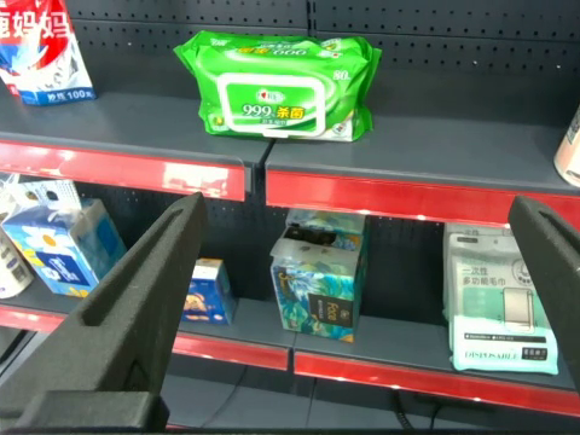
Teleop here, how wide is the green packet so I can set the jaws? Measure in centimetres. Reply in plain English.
The true width of the green packet is 11.1 cm.

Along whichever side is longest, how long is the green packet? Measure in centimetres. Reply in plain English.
End to end, the green packet spans about 18.3 cm.

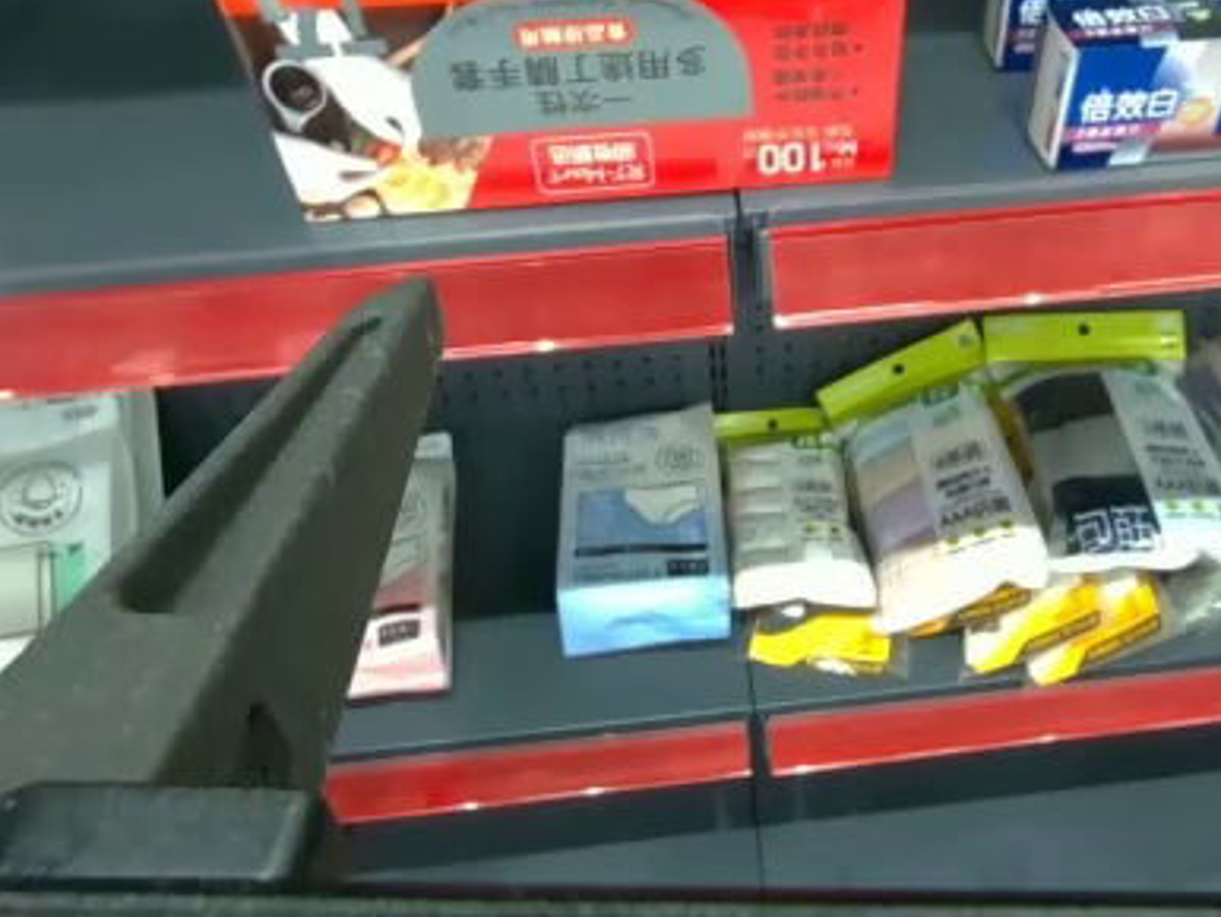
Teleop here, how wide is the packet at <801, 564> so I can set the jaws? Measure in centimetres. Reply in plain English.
The true width of the packet at <801, 564> is 9.1 cm.

